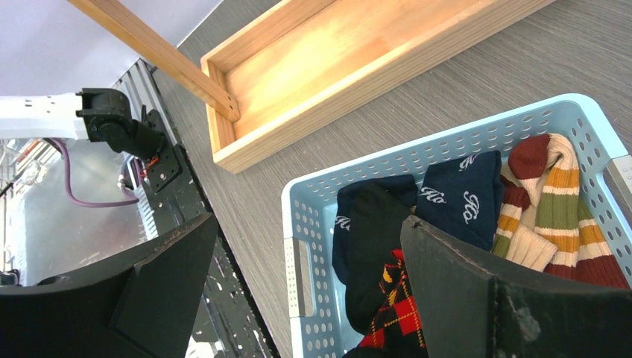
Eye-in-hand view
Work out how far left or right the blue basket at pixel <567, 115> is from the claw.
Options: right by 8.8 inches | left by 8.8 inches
right by 8.8 inches
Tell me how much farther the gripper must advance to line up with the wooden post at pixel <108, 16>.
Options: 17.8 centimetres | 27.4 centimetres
27.4 centimetres
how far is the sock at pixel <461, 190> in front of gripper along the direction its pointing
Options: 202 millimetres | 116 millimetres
116 millimetres
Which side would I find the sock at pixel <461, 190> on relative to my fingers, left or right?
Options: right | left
right
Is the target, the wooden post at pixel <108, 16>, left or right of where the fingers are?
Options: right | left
left
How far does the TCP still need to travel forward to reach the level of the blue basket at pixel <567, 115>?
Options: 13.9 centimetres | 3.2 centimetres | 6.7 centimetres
13.9 centimetres
